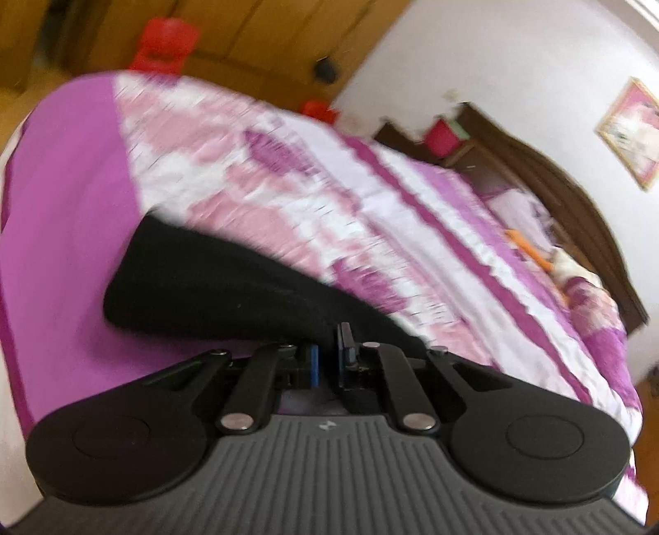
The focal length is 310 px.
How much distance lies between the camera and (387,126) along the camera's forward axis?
74.38 inches

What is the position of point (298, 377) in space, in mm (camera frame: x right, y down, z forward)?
(-11, 40, 98)

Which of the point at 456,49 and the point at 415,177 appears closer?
the point at 415,177

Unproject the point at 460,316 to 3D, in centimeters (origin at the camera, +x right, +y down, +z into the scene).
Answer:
(16.4, 7.4, 35.9)

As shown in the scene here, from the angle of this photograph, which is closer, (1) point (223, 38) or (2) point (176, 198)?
(2) point (176, 198)

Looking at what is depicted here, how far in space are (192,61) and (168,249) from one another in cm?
173.6

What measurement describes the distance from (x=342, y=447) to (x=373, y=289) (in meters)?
0.237

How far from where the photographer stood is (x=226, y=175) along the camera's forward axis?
275mm

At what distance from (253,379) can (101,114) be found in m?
0.313

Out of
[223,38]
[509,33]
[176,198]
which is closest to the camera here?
[176,198]

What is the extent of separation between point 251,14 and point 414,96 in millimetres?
1386

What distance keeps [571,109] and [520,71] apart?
0.462 m

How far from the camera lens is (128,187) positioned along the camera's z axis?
0.191 m

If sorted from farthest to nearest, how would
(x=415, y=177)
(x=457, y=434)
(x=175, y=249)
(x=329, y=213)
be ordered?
1. (x=415, y=177)
2. (x=329, y=213)
3. (x=175, y=249)
4. (x=457, y=434)

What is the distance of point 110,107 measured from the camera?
240 millimetres

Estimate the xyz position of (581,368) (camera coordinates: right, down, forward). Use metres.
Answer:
(0.689, 0.304, 0.588)

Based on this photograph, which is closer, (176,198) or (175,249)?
(175,249)

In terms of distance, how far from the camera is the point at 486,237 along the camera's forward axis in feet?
3.257

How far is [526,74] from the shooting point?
159.2 cm

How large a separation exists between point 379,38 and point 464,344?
2639 millimetres

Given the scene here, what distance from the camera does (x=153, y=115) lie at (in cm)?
27.4

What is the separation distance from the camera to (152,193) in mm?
202

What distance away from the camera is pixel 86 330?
11.7 centimetres
